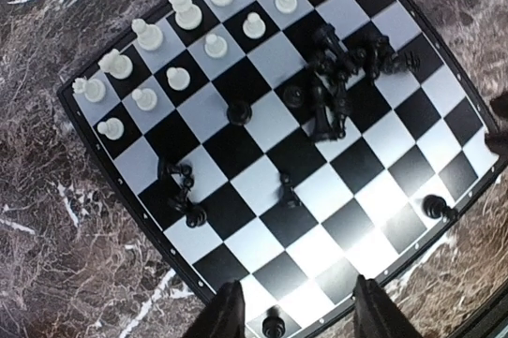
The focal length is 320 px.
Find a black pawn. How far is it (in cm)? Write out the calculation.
Pixel: (238, 111)
Endpoints: (239, 100), (239, 125)
Span in the image = 125 − 100 = 25 px
True span ≈ 1.7 cm
Depth = focal length × true span ÷ span in the image = 320 × 1.7 ÷ 25 = 21.8 cm
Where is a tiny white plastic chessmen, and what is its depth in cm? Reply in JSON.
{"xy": [148, 34], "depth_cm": 20.5}
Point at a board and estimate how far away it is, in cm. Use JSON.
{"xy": [417, 125], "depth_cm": 23.5}
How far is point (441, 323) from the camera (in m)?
0.244
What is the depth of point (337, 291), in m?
0.221
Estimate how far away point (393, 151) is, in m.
0.231
